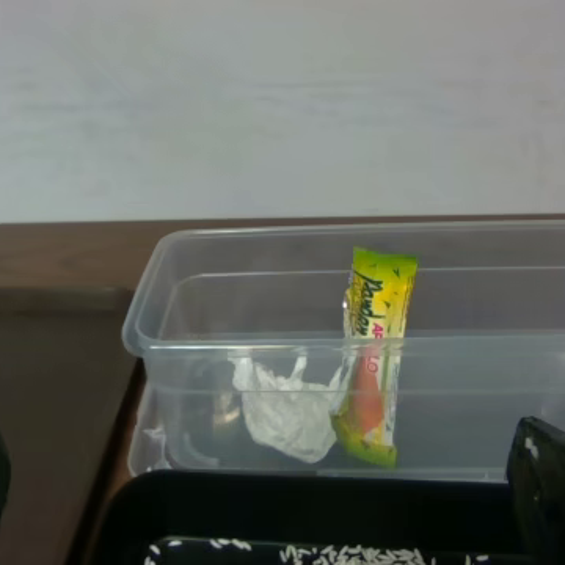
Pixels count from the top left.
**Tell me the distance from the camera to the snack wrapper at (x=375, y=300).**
32.4 centimetres

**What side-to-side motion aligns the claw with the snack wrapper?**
right 8.0 centimetres

